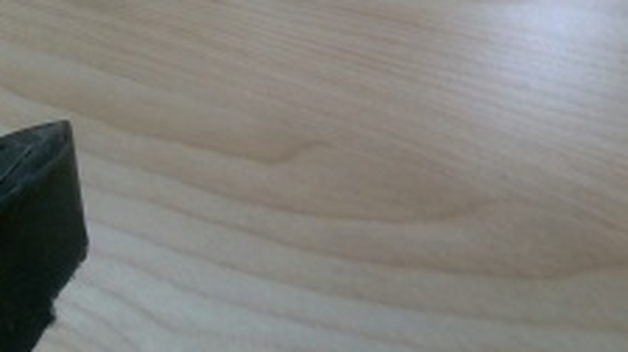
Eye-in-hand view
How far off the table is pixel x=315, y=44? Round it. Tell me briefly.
It's 0in up.

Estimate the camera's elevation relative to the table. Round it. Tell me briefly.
The camera is at 6in.

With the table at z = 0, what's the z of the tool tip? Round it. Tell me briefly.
The tips are 2in up.

